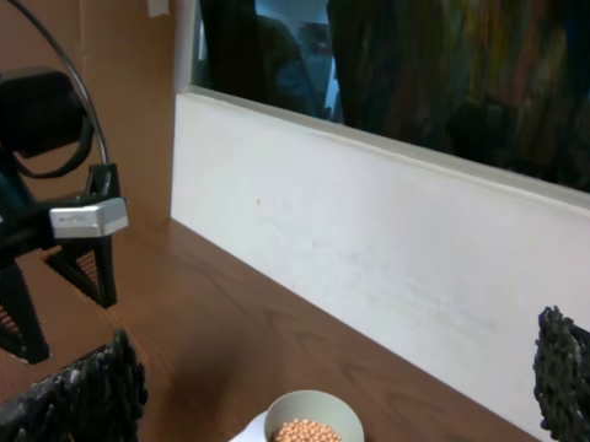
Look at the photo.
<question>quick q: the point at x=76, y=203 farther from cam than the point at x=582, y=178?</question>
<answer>Nope.</answer>
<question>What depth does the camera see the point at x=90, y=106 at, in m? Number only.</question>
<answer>0.382</answer>
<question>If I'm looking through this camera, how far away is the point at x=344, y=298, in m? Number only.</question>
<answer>0.819</answer>
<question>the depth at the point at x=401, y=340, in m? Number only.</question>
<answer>0.740</answer>
